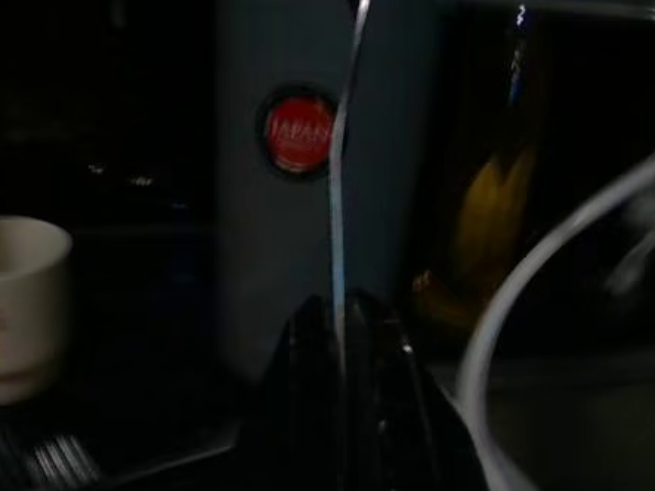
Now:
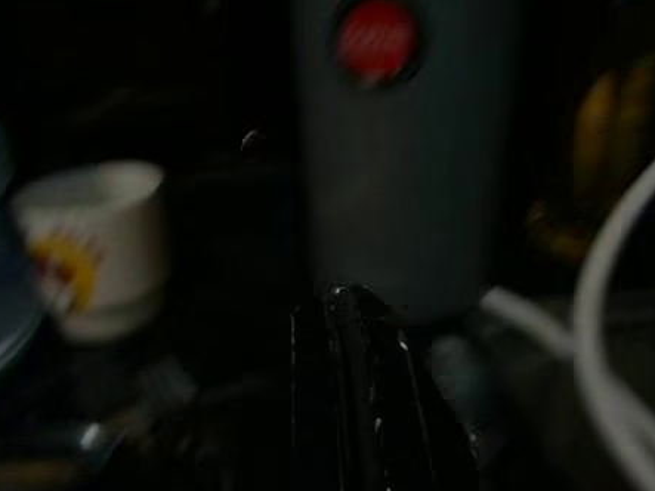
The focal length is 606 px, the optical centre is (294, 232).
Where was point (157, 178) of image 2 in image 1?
[62, 242]
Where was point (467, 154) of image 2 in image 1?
[373, 239]
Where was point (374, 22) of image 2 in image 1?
[298, 116]
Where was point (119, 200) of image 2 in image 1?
[19, 260]
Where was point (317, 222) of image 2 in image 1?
[225, 292]
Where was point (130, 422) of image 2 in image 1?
out of view
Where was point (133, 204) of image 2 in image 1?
[39, 270]
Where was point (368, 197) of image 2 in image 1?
[280, 274]
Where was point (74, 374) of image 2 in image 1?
out of view
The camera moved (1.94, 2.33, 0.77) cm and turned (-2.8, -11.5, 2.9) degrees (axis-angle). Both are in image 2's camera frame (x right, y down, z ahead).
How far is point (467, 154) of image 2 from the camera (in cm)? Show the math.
In image 1: (373, 239)
Lens distortion: small
With the camera's turn undone = (373, 239) rotated by (2.8, 11.5, -2.9) degrees = (501, 202)
Disparity in y = 202 − 154 = 48 px
Pixels from centre = 202 − 232 = -30 px
Depth = (focal length × move down − pixels from centre × move ahead) ÷ disparity = (606 × 2.33 − (-30) × 0.77) ÷ 48 = (1411.98 − (-23.1)) ÷ 48 = 1435.08 ÷ 48 = 29.9 cm
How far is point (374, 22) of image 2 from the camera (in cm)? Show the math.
In image 1: (298, 116)
Lens distortion: small
With the camera's turn undone = (298, 116) rotated by (2.8, 11.5, -2.9) degrees = (415, 79)
Disparity in y = 79 − 22 = 57 px
Pixels from centre = 79 − 232 = -153 px
Depth = (focal length × move down − pixels from centre × move ahead) ÷ disparity = (606 × 2.33 − (-153) × 0.77) ÷ 57 = (1411.98 − (-117.81)) ÷ 57 = 1529.79 ÷ 57 = 26.8 cm
